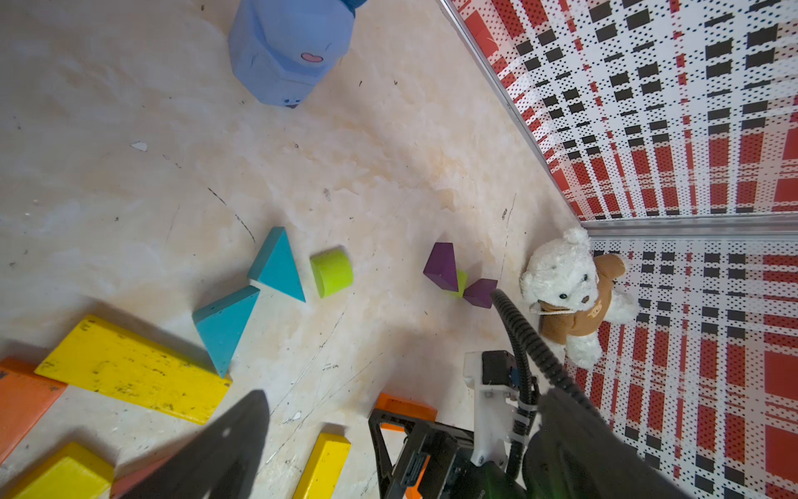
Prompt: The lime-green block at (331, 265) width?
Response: 33 mm

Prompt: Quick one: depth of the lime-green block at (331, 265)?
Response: 249 mm

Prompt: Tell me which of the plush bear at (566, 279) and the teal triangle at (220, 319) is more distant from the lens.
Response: the plush bear

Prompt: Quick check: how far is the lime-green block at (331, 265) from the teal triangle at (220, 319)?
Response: 91 mm

